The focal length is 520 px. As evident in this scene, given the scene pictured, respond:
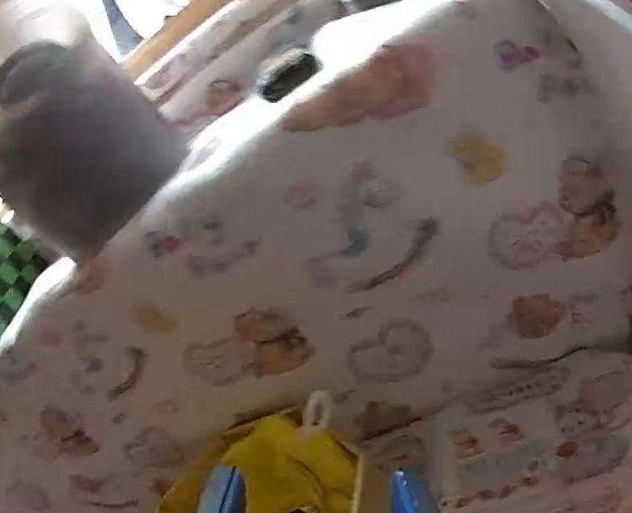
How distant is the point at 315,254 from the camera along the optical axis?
0.562ft

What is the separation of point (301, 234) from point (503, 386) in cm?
11.2

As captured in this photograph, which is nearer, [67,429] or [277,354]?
[277,354]

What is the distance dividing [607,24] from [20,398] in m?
0.289

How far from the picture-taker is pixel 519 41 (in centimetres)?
13.5

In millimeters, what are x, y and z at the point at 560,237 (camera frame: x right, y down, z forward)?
(86, -9, 166)

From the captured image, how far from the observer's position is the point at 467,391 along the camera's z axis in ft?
0.691

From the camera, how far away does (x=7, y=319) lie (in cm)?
26.0

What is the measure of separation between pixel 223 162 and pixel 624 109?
12.6cm

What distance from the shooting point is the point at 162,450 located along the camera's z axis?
0.781 feet

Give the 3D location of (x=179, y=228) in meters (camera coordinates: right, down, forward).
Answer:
(-0.046, -0.010, 0.169)

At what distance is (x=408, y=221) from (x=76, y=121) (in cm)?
13.1

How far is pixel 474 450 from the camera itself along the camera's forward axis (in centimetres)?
18.3

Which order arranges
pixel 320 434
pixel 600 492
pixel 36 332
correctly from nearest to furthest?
pixel 600 492 < pixel 320 434 < pixel 36 332

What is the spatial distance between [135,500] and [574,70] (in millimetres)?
308

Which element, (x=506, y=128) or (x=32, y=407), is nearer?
(x=506, y=128)

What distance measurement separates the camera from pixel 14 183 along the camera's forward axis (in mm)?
187

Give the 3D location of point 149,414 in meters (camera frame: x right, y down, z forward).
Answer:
(-0.080, 0.073, 0.226)

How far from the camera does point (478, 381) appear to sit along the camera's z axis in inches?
8.15

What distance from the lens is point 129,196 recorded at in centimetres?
19.5

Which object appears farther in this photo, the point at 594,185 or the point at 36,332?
the point at 36,332

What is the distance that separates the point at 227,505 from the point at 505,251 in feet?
0.410

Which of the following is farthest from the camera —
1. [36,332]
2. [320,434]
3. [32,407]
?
[32,407]
